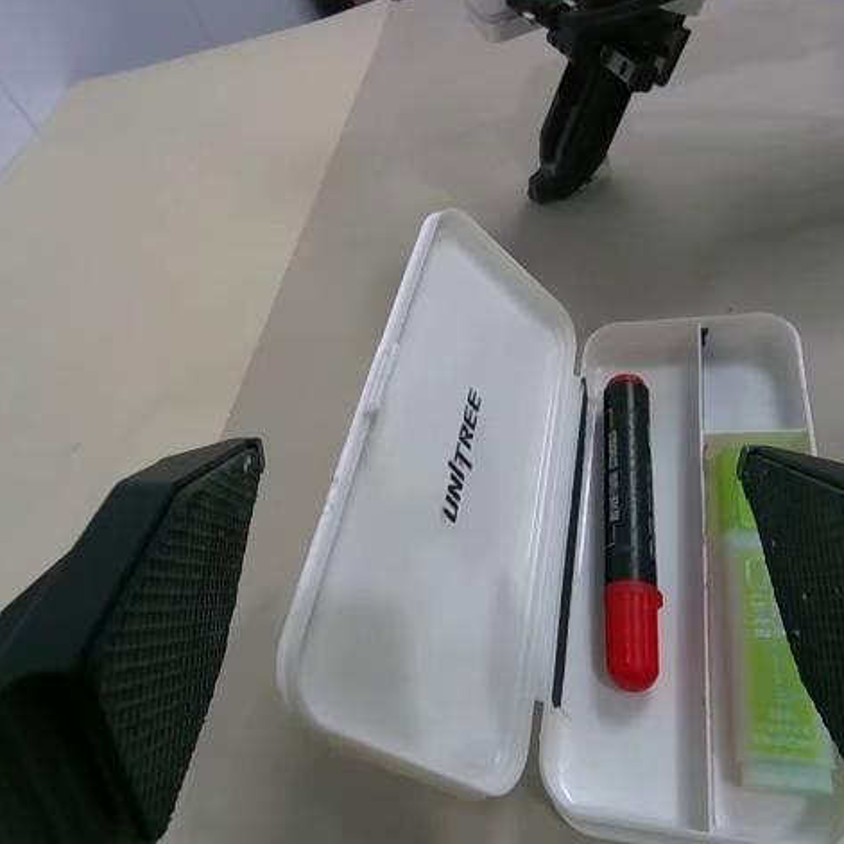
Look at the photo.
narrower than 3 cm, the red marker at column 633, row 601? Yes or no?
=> Yes
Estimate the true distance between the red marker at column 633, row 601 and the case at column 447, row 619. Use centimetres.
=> Around 6.2 cm
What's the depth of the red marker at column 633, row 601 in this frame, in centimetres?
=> Around 22.3 cm
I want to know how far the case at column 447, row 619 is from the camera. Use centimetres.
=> Around 20.4 cm
